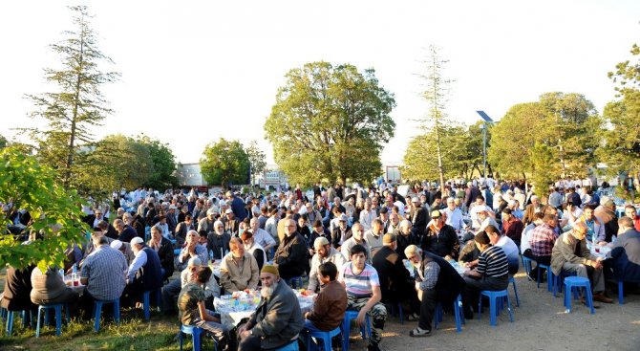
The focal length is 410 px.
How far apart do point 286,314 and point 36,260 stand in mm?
2354

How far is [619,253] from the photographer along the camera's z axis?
6.73 m

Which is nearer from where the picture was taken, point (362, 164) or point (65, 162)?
point (65, 162)

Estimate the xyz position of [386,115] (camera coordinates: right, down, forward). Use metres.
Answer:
(5.00, -4.53, 31.12)

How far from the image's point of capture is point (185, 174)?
64.8 m

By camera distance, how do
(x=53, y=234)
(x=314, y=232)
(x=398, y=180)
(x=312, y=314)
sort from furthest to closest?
(x=398, y=180)
(x=314, y=232)
(x=312, y=314)
(x=53, y=234)

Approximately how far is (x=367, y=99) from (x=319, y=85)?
3.64 m

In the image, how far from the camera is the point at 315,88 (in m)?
30.1

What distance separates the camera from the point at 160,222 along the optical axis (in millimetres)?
10328

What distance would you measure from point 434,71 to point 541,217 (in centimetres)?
1896

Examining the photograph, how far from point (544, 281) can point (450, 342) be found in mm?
3838

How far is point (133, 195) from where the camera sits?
2314 cm

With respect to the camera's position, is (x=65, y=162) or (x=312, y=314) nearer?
(x=312, y=314)

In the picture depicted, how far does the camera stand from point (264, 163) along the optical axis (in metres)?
65.1

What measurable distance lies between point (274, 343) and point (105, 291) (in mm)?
3377

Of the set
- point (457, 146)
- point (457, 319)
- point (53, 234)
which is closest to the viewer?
point (53, 234)

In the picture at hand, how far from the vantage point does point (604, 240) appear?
868 centimetres

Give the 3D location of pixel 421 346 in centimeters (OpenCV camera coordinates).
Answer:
(134, 225, 543)

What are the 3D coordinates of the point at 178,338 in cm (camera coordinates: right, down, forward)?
(-201, 230, 586)

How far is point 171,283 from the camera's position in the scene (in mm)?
6875

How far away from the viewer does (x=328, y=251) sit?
244 inches

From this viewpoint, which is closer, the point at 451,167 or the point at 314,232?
the point at 314,232

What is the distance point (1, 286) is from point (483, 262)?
9912 mm
